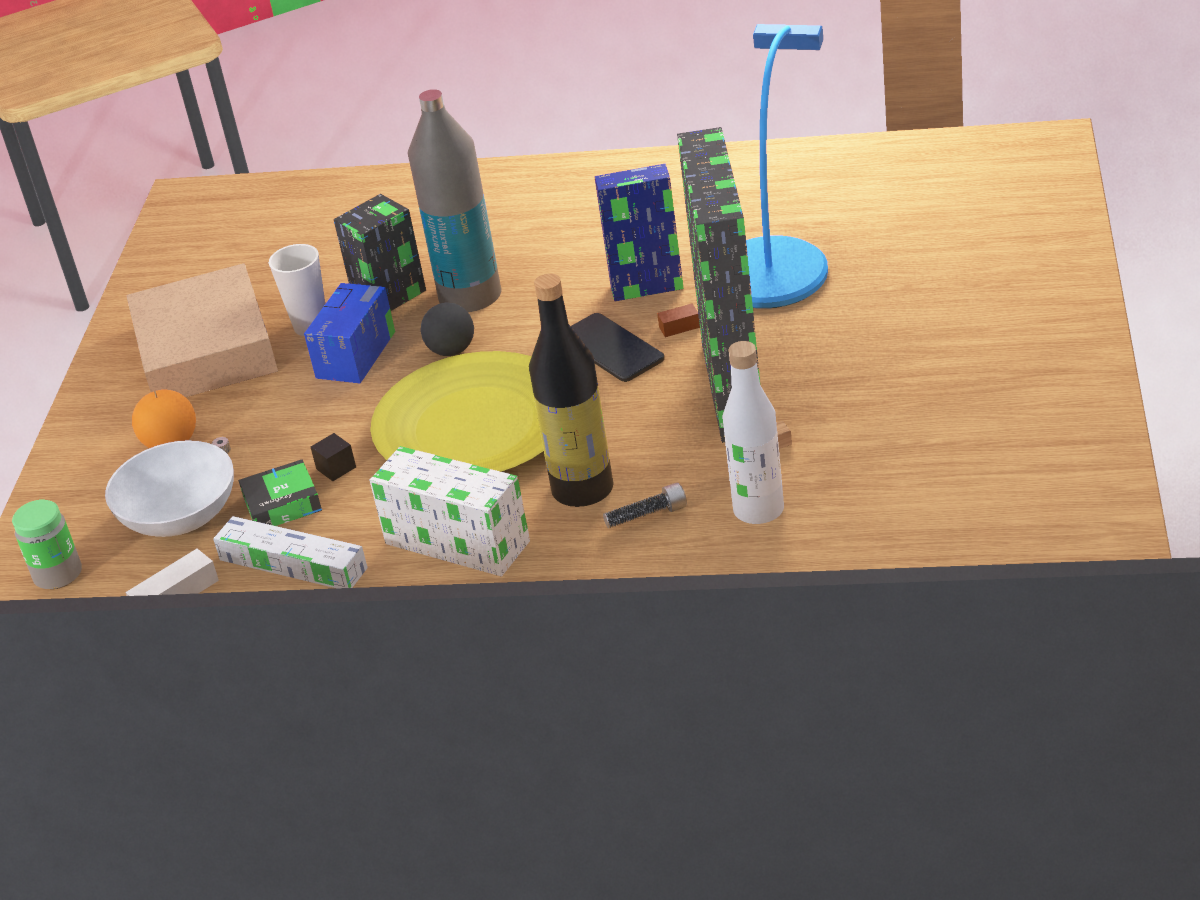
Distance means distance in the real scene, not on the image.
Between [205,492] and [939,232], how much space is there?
1.045 meters

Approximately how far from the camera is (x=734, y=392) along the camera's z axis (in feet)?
7.834

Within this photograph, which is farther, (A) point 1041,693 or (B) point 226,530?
(B) point 226,530

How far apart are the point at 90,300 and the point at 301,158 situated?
0.604 metres

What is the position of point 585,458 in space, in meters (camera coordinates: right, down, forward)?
(-0.017, 0.010, 2.503)

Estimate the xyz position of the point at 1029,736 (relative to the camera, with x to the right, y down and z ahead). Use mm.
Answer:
(423, 282, 2099)

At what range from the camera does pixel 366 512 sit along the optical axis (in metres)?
2.588

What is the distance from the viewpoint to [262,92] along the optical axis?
15.975 ft

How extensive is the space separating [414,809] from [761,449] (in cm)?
56.2

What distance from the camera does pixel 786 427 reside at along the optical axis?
2.578m

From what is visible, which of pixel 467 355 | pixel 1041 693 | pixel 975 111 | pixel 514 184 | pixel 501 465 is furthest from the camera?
pixel 975 111

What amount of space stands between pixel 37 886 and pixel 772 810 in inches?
32.86

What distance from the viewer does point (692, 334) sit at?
2.790 metres

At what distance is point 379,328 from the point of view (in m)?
2.832

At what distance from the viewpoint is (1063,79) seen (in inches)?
175.89

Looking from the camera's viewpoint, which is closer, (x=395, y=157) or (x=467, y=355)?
(x=467, y=355)

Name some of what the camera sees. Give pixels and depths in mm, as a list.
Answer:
- box (280,494): 2592 mm
- jar (46,544): 2500 mm

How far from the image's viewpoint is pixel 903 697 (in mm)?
2079
